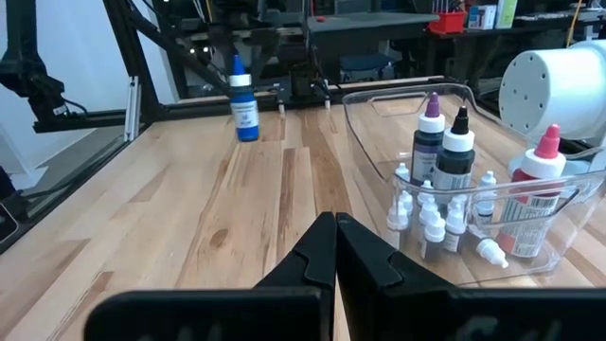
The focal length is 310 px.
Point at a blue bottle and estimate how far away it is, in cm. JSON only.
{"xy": [242, 102], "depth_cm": 43.1}
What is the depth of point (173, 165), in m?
0.517
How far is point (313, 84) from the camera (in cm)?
73.5
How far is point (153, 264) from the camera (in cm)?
31.2
